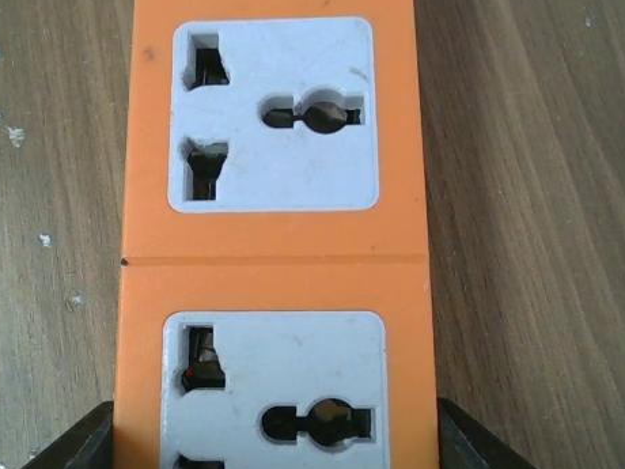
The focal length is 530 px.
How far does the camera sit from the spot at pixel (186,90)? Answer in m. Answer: Estimated at 0.088 m.
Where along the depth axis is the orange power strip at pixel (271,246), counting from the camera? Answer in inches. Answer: The depth is 3.3 in.
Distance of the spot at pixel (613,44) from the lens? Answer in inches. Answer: Close to 5.1 in.
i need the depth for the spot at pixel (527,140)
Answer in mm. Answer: The depth is 123 mm.
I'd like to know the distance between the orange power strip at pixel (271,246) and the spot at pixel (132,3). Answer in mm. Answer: Just about 85 mm.
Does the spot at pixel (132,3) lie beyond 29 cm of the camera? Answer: Nope.
